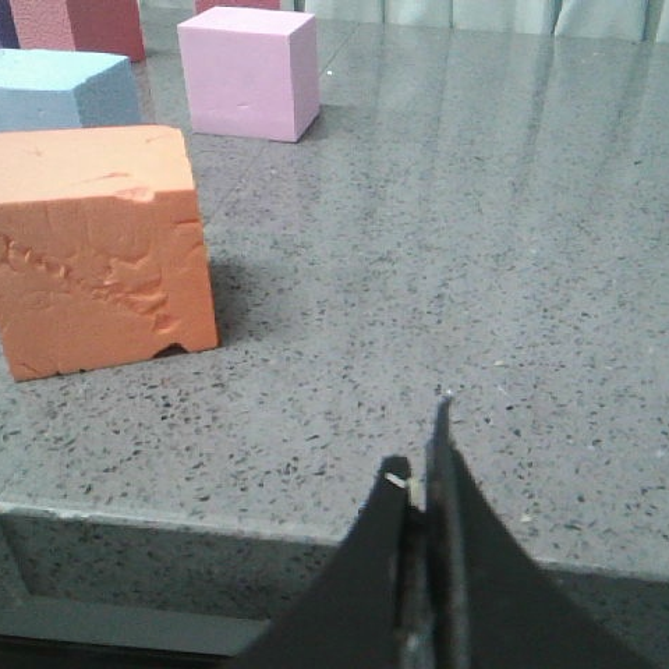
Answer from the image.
What planar nudge makes the fingers point straight at the orange cube (meters)? Answer in a sentence.

Jog 0.097 m to the left and 0.019 m up.

If I'm looking through this camera, how far away is the orange cube (meters)? Tell me briefly.

Looks like 0.204 m.

